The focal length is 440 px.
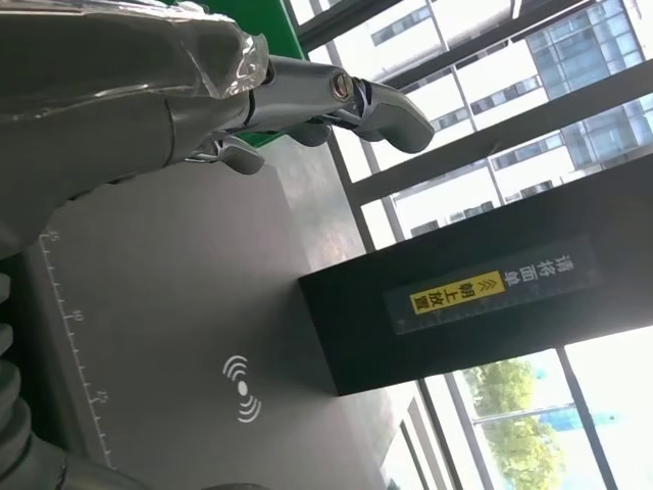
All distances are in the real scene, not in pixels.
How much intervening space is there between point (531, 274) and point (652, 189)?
0.121 metres

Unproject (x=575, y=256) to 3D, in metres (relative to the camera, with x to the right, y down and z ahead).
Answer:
(0.228, 0.011, 0.406)

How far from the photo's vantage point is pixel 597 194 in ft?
1.297

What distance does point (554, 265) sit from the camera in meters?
0.413

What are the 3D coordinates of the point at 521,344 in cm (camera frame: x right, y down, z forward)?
(18.9, 9.7, 43.2)

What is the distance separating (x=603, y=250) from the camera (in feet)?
1.304

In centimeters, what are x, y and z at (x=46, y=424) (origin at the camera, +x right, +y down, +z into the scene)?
(-14.5, 9.2, 22.2)

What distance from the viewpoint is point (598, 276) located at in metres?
0.401

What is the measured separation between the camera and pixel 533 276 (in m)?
0.421

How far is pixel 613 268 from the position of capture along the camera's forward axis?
1.299 ft

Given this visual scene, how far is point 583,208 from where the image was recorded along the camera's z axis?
0.401 m

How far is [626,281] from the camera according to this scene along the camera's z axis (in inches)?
15.46

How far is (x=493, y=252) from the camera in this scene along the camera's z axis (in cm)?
43.2
